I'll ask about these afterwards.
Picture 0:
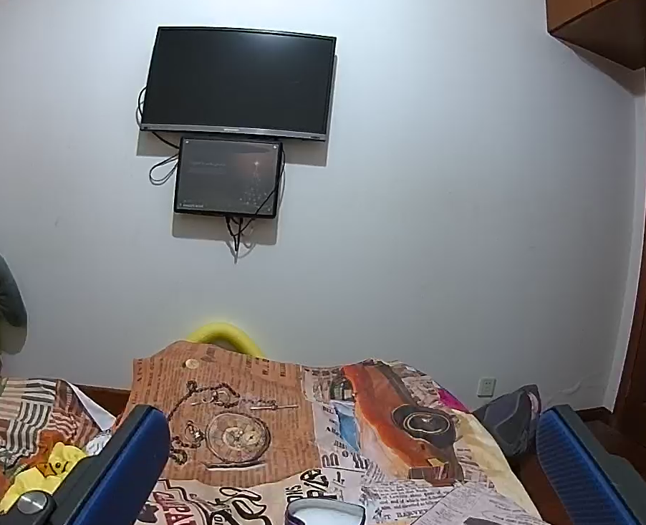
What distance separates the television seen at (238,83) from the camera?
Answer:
~156cm
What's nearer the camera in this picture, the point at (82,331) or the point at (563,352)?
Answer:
the point at (82,331)
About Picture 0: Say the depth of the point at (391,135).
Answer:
~173cm
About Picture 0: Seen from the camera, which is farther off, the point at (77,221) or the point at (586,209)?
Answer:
the point at (586,209)
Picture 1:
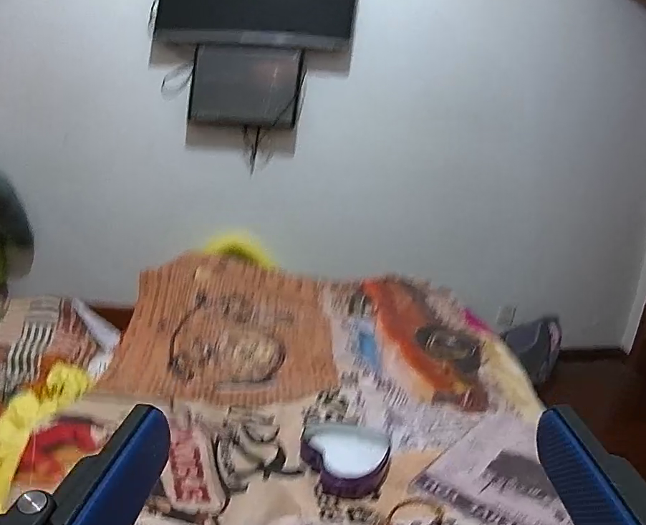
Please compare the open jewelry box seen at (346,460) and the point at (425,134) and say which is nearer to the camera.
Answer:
the open jewelry box seen at (346,460)
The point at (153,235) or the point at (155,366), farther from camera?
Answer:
the point at (153,235)
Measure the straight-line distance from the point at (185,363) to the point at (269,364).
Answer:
~15cm
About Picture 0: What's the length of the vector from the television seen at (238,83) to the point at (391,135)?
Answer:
~64cm
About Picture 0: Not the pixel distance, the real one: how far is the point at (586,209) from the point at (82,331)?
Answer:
~238cm
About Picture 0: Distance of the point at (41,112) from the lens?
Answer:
~152cm
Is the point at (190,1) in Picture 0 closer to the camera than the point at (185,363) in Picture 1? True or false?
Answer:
false
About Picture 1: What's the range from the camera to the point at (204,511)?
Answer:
~37cm
